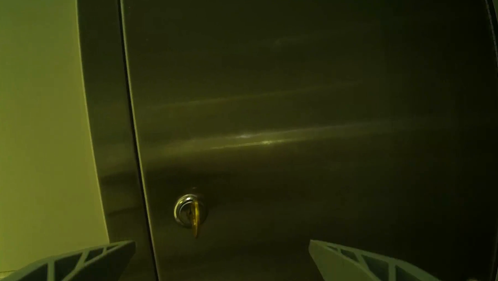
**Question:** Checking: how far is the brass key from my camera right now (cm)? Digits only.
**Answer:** 17.1

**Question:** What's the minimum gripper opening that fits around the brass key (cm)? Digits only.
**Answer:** 2.1

